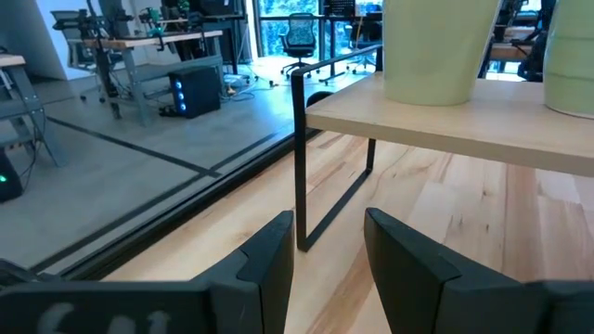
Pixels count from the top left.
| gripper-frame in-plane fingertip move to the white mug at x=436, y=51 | 9.6cm right, 6.3cm up |
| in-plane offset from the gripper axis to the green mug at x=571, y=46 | 17.8cm right, 6.5cm up |
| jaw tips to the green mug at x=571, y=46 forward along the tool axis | 12.9cm |
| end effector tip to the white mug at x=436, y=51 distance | 19.3cm |
